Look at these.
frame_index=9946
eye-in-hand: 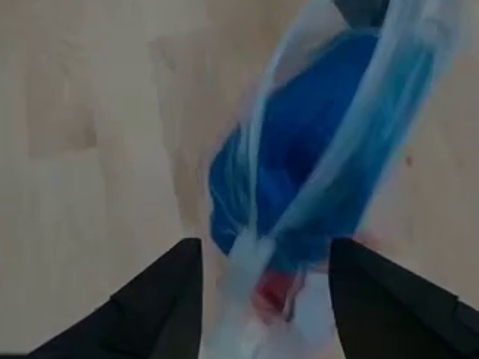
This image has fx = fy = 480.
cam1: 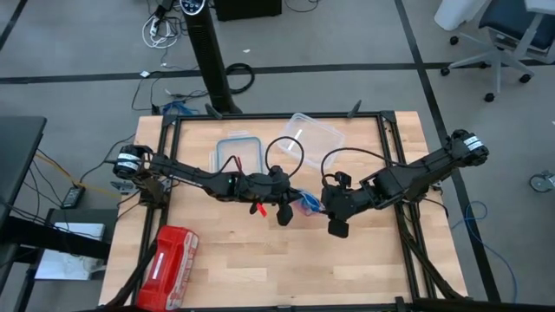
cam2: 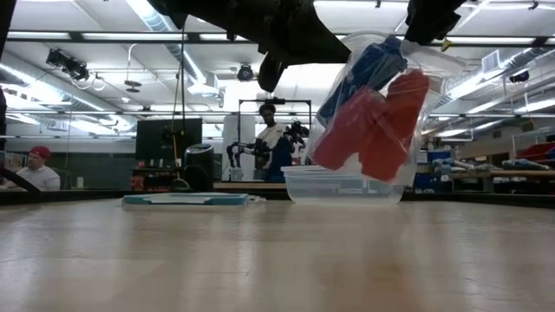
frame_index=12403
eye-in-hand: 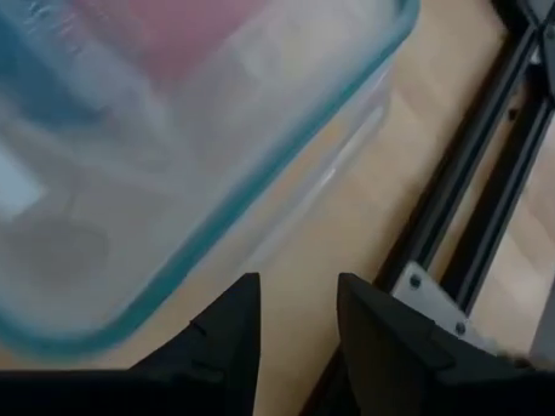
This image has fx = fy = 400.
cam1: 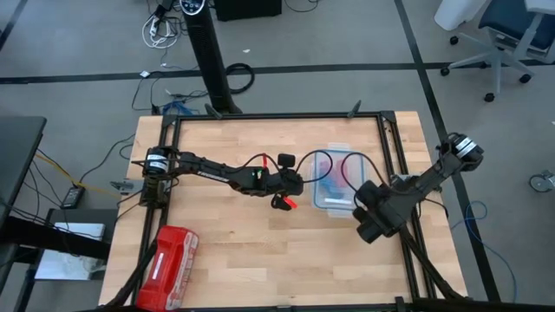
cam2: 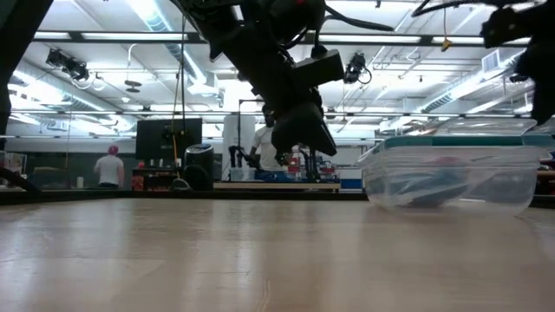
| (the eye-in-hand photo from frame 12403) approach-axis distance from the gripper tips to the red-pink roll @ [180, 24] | 14.4cm |
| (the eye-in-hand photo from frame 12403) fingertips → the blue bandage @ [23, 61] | 17.2cm |
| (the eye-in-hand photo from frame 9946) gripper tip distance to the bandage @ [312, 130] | 3.3cm |
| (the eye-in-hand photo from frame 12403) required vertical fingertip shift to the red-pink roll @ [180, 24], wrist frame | Up: 8.1cm |
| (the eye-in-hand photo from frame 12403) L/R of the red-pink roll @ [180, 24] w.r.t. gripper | Left |
